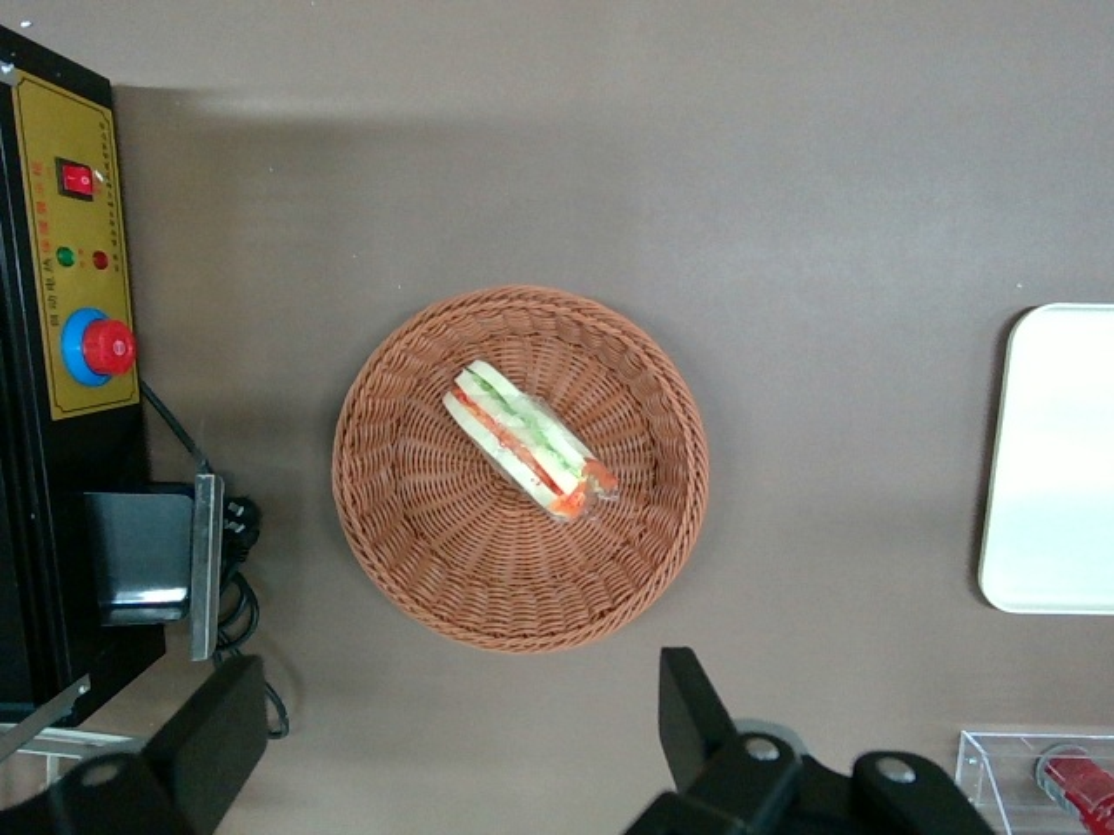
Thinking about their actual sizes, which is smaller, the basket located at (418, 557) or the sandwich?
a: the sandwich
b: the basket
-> a
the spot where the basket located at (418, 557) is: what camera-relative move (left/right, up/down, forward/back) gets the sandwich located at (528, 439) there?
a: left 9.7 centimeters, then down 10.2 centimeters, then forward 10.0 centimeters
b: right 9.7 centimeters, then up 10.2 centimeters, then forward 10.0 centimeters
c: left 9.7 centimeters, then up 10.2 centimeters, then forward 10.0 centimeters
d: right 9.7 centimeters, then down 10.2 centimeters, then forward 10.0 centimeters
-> a
